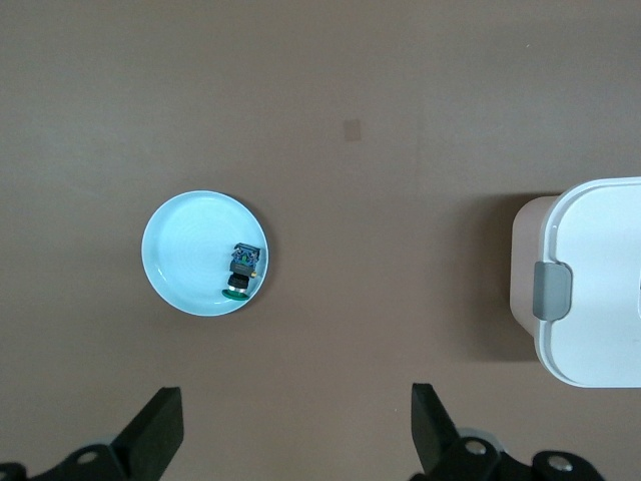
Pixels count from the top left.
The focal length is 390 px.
Shift the hand to face the box at (591,252): how much over and up or down (cm)? Return JSON. Count left and up as positive. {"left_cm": -29.7, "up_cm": 3.3}
How far would the fingers have to move in a straight line to touch the switch at (242,272) (cm)? Return JSON. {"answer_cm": 39.8}
Along the line the hand is pointing, how far ahead of the fingertips does the box at (591,252) lie (cm)? Return JSON. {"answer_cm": 25.3}
